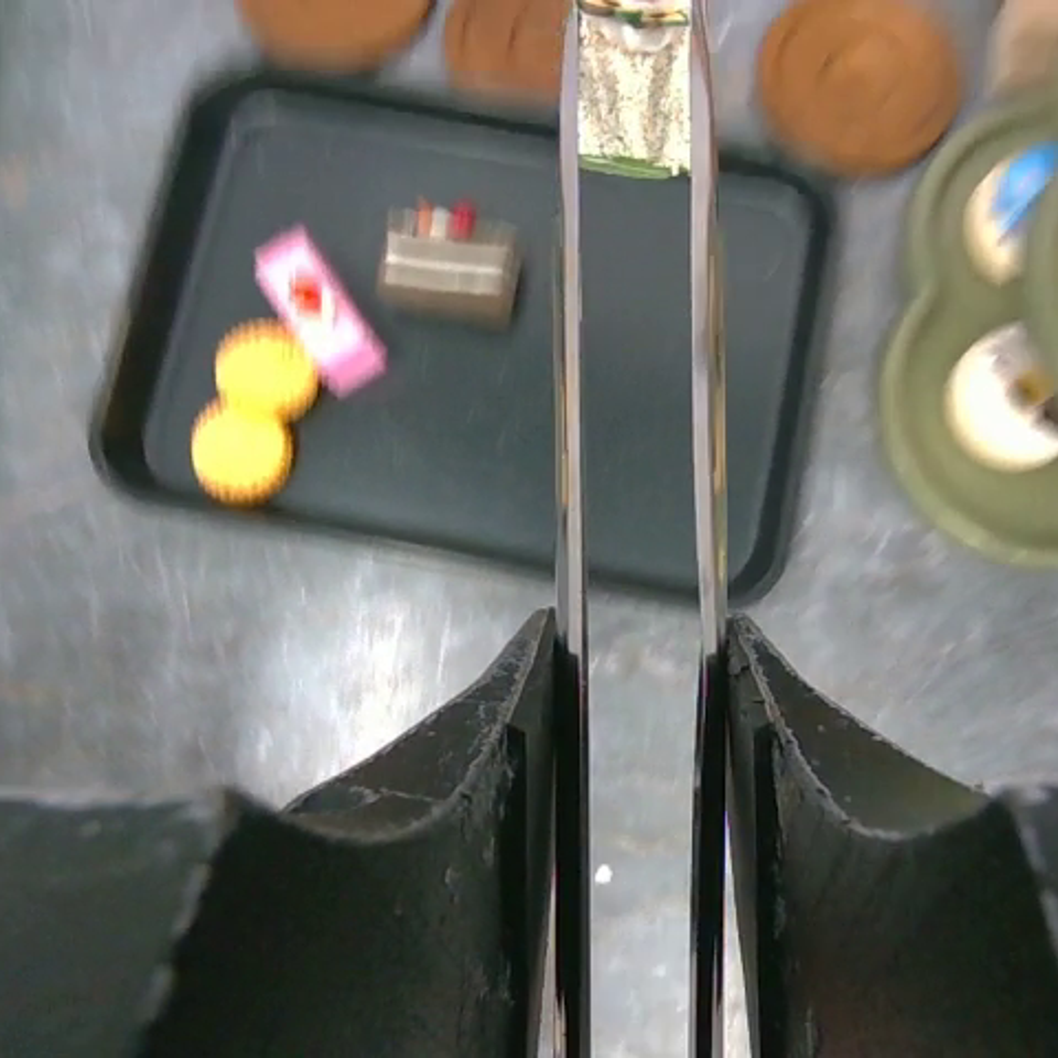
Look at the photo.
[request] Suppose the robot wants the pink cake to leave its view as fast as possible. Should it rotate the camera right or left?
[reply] Right
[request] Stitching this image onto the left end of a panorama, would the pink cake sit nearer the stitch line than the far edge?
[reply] No
